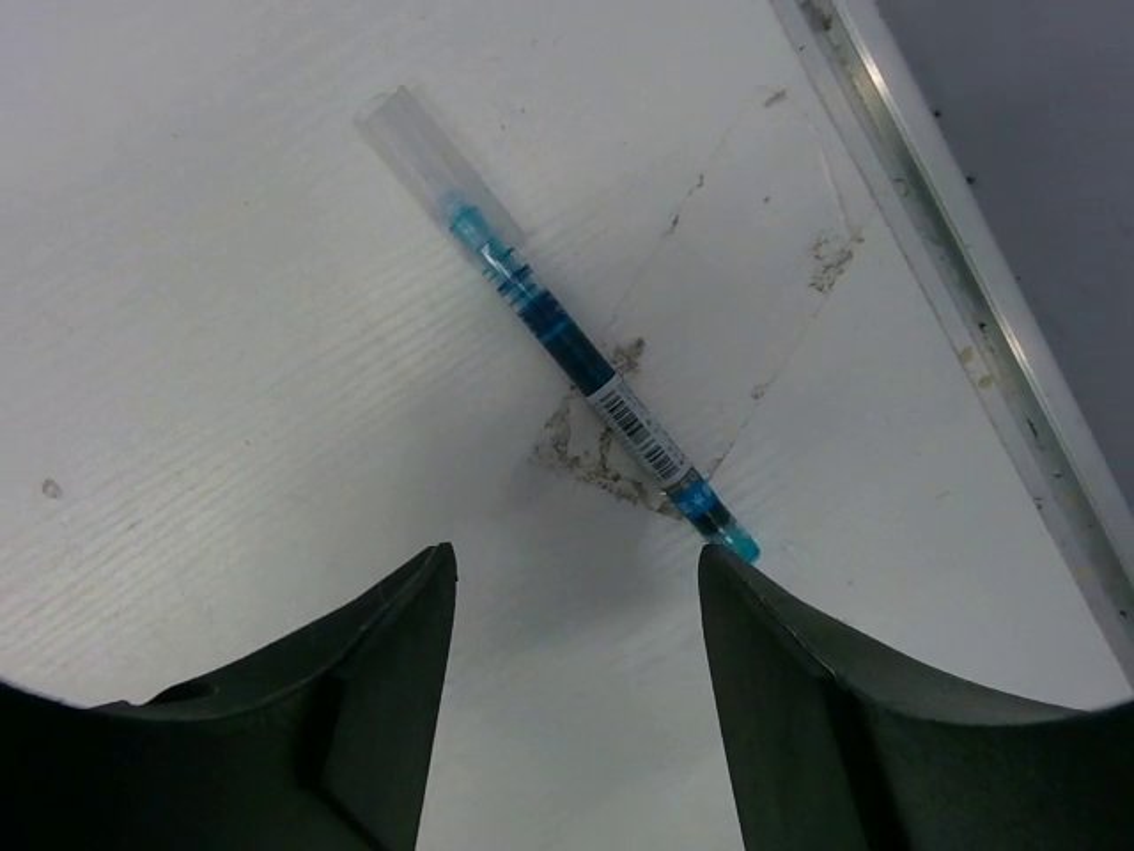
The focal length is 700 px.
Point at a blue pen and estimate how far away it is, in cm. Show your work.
Position in the image: (396, 124)
Edges: (376, 101), (757, 554)
Size in pixels = sqrt((757 - 376)^2 + (554 - 101)^2) = 592 px
Actual size: about 14.6 cm
Distance from the camera = focal length * actual size / size in pixels = 700 * 14.6 / 592 = 17.3 cm
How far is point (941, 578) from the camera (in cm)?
19.3
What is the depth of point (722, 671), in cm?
12.7
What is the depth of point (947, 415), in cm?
18.7
